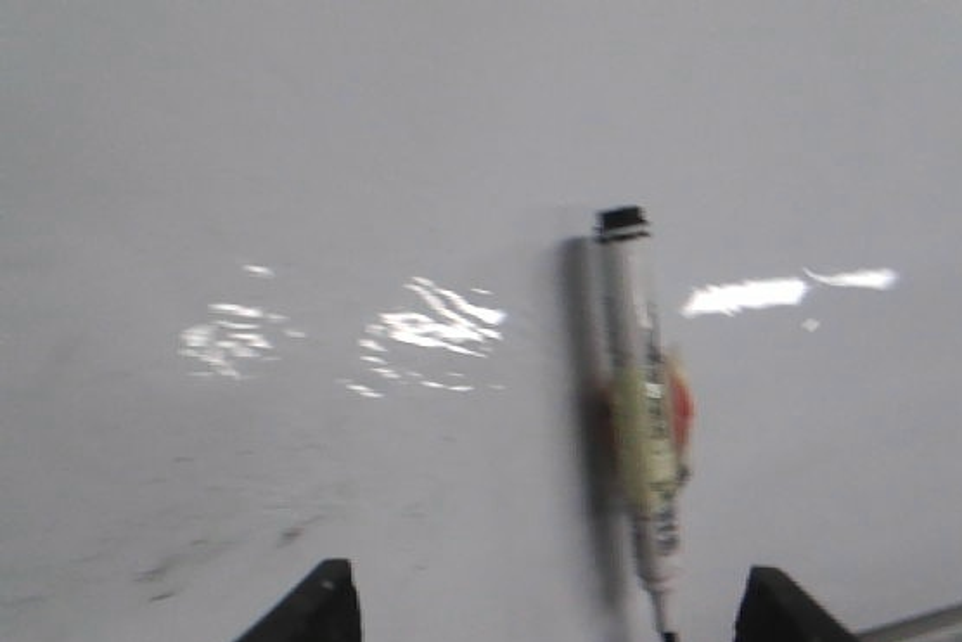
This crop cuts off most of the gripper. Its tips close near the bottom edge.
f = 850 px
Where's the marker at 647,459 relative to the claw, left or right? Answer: Right
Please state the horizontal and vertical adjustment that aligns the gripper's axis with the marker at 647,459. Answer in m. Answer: 0.030 metres to the right, then 0.038 metres down
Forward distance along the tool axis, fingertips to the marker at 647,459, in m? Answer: 0.129 metres
